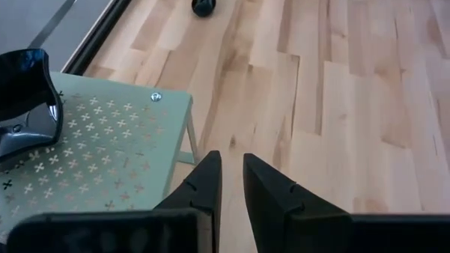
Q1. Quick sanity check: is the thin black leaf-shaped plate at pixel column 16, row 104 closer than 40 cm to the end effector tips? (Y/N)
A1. Y

